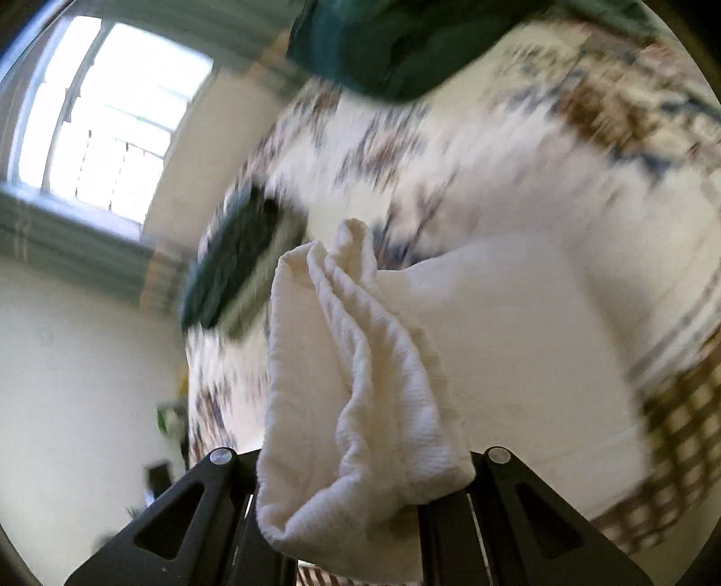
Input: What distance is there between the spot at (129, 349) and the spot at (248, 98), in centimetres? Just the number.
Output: 192.7
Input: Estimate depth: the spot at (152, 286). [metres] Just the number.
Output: 1.757
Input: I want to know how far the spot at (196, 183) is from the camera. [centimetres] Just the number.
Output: 145.8
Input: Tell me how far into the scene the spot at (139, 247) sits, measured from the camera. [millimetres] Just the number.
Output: 1500
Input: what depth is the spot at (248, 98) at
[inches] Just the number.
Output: 45.9
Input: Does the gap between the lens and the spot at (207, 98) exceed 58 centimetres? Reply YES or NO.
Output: YES
